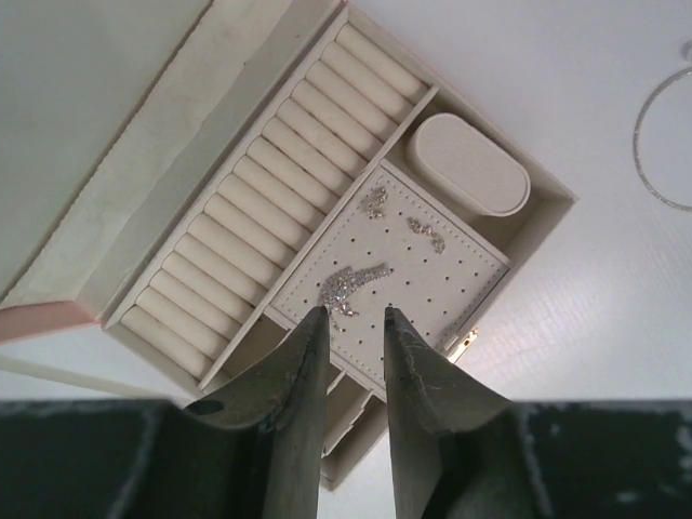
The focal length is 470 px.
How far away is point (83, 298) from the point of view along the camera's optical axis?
0.264 meters

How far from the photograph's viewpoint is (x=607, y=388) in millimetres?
357

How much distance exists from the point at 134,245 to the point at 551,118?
0.956ft

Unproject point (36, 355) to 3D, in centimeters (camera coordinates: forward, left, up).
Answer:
(35.2, 23.1, -7.2)

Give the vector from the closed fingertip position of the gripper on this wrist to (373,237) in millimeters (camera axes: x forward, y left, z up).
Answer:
(118, -13, 31)

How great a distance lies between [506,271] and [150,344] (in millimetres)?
214

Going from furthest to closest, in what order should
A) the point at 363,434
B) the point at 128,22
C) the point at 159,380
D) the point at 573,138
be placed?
1. the point at 159,380
2. the point at 573,138
3. the point at 363,434
4. the point at 128,22

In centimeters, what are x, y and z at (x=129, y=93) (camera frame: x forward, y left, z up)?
(20.0, 9.2, 7.1)

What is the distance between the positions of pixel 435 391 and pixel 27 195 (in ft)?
0.613

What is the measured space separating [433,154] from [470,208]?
3.9 cm

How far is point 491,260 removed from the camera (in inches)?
10.52

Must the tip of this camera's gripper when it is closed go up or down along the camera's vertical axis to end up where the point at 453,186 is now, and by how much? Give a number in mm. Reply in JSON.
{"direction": "up", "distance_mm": 58}

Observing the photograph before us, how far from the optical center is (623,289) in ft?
1.137

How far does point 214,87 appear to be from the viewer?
238mm

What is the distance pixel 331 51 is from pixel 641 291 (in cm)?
28.8

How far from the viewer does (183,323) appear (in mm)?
279

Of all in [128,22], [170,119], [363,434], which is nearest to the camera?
[128,22]

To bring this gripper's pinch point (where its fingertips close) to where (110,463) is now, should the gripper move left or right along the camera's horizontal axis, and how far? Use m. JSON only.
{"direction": "left", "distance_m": 0.019}

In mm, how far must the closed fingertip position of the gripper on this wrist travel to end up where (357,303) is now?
123

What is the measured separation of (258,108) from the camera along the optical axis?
0.254 meters

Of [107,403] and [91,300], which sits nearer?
[107,403]

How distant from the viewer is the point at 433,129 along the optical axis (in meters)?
0.250

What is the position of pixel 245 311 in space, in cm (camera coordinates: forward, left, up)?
(28.0, 5.9, -3.1)

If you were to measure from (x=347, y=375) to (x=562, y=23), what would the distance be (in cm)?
28.5

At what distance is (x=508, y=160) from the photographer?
0.825 feet

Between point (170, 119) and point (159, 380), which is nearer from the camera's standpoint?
point (170, 119)
